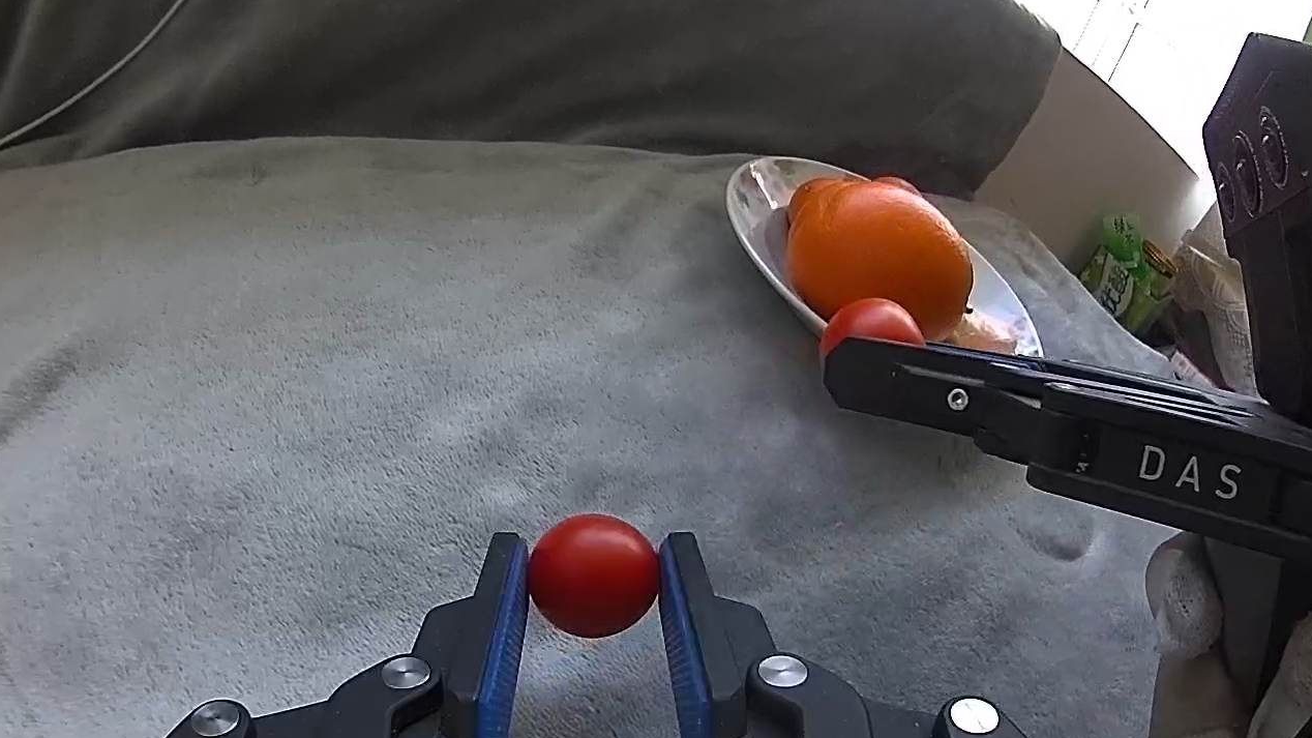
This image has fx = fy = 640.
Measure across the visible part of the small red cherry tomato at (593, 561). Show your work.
Actual size ~ 2.4 cm
Edge pixels: (593, 513), (593, 639)
Size in pixels = 639 - 513 = 126 px
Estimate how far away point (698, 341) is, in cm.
23.6
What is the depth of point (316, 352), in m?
0.185
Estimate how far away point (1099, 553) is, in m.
0.209
